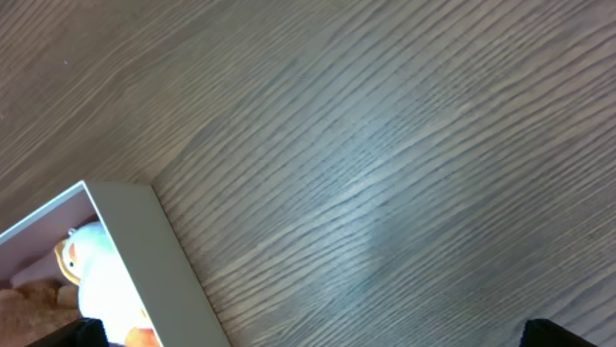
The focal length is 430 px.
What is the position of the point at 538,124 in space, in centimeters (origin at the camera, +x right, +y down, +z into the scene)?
(18.0, -3.8, 33.8)

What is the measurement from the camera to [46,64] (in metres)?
0.448

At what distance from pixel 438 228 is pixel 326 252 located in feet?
0.310

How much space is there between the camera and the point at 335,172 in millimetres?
371

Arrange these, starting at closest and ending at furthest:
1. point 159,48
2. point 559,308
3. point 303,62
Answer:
point 559,308, point 303,62, point 159,48

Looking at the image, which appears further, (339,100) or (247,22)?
(247,22)

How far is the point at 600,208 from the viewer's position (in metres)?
0.324

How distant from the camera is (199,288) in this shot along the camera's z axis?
1.266ft

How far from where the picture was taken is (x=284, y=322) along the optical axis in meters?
0.371

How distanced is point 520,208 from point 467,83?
0.355ft

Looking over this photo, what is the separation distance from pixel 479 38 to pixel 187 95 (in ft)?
0.857

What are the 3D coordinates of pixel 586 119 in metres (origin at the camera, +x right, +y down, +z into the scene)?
(0.213, -0.041, 0.331)

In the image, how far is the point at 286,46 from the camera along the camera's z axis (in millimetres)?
390

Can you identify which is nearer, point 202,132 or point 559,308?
point 559,308

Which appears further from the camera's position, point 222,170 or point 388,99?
point 222,170

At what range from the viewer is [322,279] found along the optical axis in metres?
0.367

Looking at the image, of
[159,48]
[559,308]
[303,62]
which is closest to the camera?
[559,308]

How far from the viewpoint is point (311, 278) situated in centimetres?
36.9

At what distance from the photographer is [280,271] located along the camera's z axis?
0.375 metres

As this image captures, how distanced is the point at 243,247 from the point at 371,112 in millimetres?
163

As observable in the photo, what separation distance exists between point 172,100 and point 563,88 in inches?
13.19

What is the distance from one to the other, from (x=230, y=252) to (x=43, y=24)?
0.314 metres

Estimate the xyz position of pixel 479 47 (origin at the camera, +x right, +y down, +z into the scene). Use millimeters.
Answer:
(139, -102, 353)
